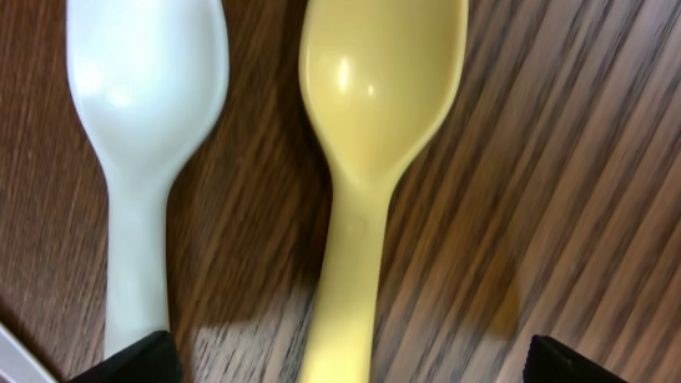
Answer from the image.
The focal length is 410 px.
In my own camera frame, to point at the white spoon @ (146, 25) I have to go up.
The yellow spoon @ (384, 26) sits 3 inches from the gripper's fingertips.
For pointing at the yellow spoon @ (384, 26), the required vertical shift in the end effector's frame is up.
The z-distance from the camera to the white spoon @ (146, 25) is 3 inches.
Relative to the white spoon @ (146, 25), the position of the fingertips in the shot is lower.
